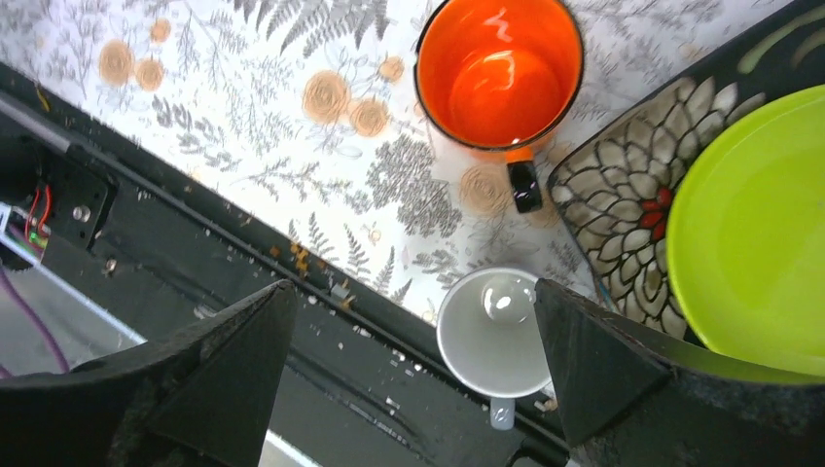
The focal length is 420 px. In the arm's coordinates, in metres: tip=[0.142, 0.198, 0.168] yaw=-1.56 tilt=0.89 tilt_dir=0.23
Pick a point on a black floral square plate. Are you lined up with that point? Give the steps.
Black floral square plate: at (614, 182)
Where the gripper would land if it went straight down: (475, 260)
Offset right in the picture ≈ 0.084 m
Offset up in the picture ≈ 0.047 m
Picture right, in the arm's axes = (cos(yaw), sin(yaw)) = (cos(-1.56), sin(-1.56)) = (0.011, -1.000)
Picture up, in the arm's axes = (-sin(yaw), cos(yaw)) = (1.000, 0.011)
Move = offset right × picture right + offset up × picture up = 0.084 × (0.011, -1.000) + 0.047 × (1.000, 0.011) = (0.048, -0.083) m
New position = tip + move = (0.142, 0.198) + (0.048, -0.083) = (0.190, 0.115) m
Length of the move = √(0.048² + (-0.083)²) = 0.096 m
Lined up (within 0.02 m)? 0.096 ≥ 0.02, so no
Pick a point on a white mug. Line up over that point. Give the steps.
White mug: at (490, 347)
Where the gripper would land if it went straight down: (475, 260)
Offset right in the picture ≈ 0.018 m
Offset up in the picture ≈ -0.046 m
Picture right, in the arm's axes = (cos(yaw), sin(yaw)) = (cos(-1.56), sin(-1.56)) = (0.011, -1.000)
Picture up, in the arm's axes = (-sin(yaw), cos(yaw)) = (1.000, 0.011)
Move = offset right × picture right + offset up × picture up = 0.018 × (0.011, -1.000) + (-0.046) × (1.000, 0.011) = (-0.046, -0.019) m
New position = tip + move = (0.142, 0.198) + (-0.046, -0.019) = (0.096, 0.179) m
Length of the move = √((-0.046)² + (-0.019)²) = 0.050 m
Lined up already (within 0.02 m)? 0.050 ≥ 0.02, so no
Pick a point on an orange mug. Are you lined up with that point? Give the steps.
Orange mug: at (499, 67)
Where the gripper would land if it went straight down: (475, 260)
Offset right in the picture ≈ 0.019 m
Offset up in the picture ≈ 0.135 m
Picture right, in the arm's axes = (cos(yaw), sin(yaw)) = (cos(-1.56), sin(-1.56)) = (0.011, -1.000)
Picture up, in the arm's axes = (-sin(yaw), cos(yaw)) = (1.000, 0.011)
Move = offset right × picture right + offset up × picture up = 0.019 × (0.011, -1.000) + 0.135 × (1.000, 0.011) = (0.135, -0.018) m
New position = tip + move = (0.142, 0.198) + (0.135, -0.018) = (0.277, 0.180) m
Length of the move = √(0.135² + (-0.018)²) = 0.136 m
Lined up (within 0.02 m)? 0.136 ≥ 0.02, so no
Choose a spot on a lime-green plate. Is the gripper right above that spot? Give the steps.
Lime-green plate: at (746, 224)
Where the gripper would land if it went straight down: (475, 260)
Offset right in the picture ≈ 0.143 m
Offset up in the picture ≈ 0.023 m
Picture right, in the arm's axes = (cos(yaw), sin(yaw)) = (cos(-1.56), sin(-1.56)) = (0.011, -1.000)
Picture up, in the arm's axes = (-sin(yaw), cos(yaw)) = (1.000, 0.011)
Move = offset right × picture right + offset up × picture up = 0.143 × (0.011, -1.000) + 0.023 × (1.000, 0.011) = (0.025, -0.143) m
New position = tip + move = (0.142, 0.198) + (0.025, -0.143) = (0.167, 0.055) m
Length of the move = √(0.025² + (-0.143)²) = 0.145 m
Lined up (within 0.02 m)? 0.145 ≥ 0.02, so no
